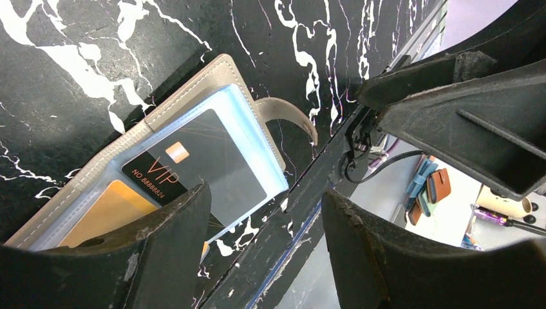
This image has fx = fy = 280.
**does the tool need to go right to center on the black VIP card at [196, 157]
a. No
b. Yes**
a. No

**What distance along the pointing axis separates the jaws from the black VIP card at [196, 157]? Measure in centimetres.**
1.5 centimetres.

